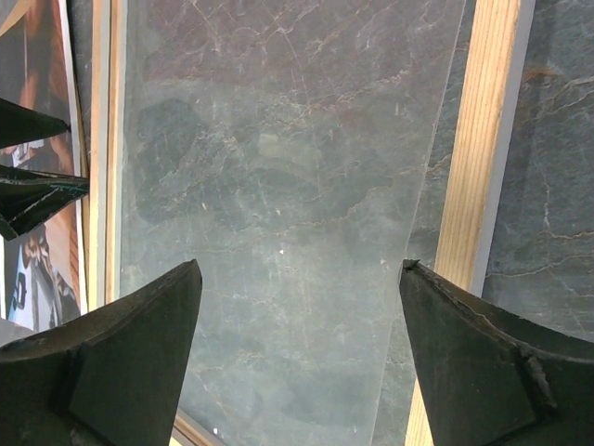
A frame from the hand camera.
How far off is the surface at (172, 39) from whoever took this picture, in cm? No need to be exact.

30cm, roughly.

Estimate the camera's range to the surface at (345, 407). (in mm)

222mm.

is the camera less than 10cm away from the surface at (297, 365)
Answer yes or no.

no

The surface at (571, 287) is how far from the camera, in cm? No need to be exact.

The camera is 15cm from the surface at (571, 287).

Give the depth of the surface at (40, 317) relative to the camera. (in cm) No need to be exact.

About 52cm from the camera.

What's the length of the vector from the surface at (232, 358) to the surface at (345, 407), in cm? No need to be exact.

Estimated: 9cm.

